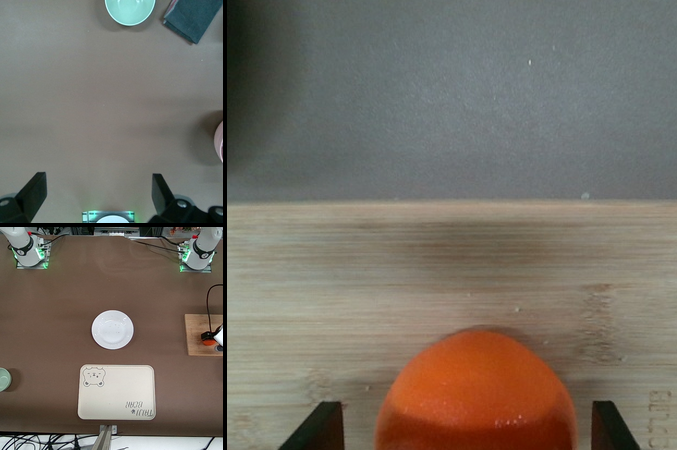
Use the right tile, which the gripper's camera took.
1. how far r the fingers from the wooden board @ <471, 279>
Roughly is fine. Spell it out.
Two inches
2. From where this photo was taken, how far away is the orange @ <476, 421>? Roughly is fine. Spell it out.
Five inches
